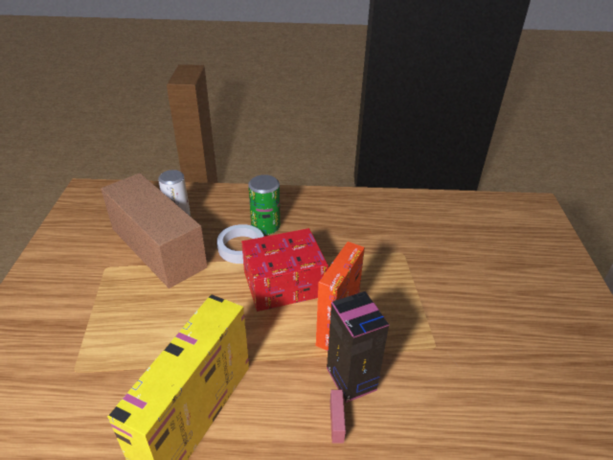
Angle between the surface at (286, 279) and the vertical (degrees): 1
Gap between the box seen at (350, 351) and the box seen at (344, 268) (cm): 2.4
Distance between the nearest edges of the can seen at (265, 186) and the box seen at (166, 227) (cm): 14.2
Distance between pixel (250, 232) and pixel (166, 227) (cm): 20.5
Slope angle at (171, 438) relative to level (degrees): 90
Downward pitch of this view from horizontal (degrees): 40
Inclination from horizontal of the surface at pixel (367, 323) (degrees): 0
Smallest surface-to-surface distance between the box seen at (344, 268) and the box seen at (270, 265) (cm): 3.6
